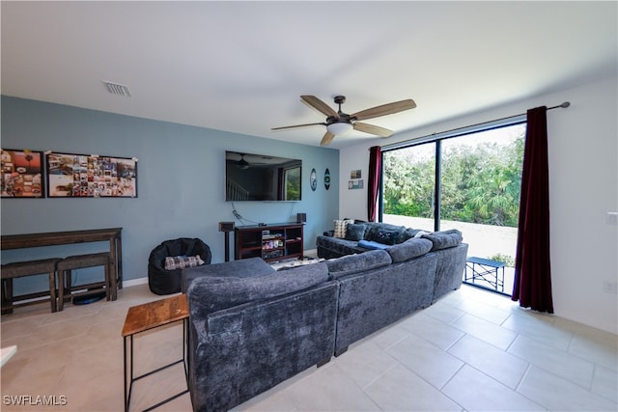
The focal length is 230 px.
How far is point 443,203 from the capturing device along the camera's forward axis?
3.87m

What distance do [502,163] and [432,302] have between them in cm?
216

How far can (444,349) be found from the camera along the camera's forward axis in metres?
2.05

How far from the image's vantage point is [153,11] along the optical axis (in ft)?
4.79

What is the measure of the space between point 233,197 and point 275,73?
2.49 m

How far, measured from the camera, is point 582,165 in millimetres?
2500

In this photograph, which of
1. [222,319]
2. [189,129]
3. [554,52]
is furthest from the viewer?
[189,129]

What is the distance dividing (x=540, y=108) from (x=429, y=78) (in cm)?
154

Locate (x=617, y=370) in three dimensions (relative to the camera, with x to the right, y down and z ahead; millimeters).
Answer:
(2428, 1300, 1815)

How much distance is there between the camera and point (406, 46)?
5.92 feet

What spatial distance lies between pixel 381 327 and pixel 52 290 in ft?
11.8

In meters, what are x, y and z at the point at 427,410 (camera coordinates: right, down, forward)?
(0.76, 1.31, 1.47)

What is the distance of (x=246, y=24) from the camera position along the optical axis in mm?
1575

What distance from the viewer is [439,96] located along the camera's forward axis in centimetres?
270

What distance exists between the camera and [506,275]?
346cm

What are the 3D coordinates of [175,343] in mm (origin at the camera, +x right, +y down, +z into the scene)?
(-1225, 1265, 2113)

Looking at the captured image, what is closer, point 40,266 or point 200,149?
point 40,266

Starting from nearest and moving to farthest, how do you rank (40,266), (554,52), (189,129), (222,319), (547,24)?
(222,319) → (547,24) → (554,52) → (40,266) → (189,129)

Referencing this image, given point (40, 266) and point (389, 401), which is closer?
point (389, 401)

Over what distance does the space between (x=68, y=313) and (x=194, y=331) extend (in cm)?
244

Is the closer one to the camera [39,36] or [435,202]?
[39,36]

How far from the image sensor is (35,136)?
9.21ft

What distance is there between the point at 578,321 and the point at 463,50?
312 cm
